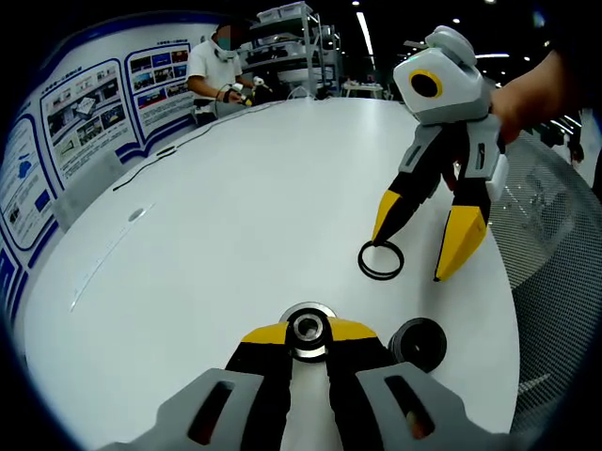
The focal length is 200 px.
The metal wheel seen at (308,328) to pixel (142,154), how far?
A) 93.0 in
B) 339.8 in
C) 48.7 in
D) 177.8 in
A
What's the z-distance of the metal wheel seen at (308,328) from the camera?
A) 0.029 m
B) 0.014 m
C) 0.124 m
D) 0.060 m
C
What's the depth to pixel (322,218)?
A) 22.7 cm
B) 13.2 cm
A
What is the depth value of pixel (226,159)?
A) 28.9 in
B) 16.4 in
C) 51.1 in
B
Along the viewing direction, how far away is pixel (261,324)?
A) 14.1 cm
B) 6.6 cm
A
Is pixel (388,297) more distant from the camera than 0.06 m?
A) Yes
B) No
A
